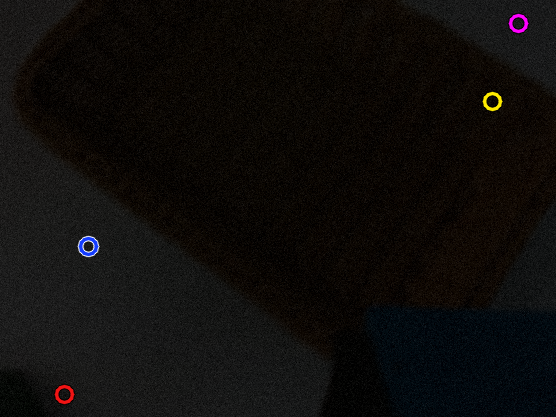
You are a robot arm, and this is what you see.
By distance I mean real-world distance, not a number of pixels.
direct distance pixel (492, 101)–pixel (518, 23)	11.4 centimeters.
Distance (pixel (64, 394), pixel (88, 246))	9.4 centimeters.
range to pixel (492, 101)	32.1 centimeters.
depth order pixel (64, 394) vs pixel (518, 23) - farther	Pixel (518, 23).
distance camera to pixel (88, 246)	35.3 centimeters.
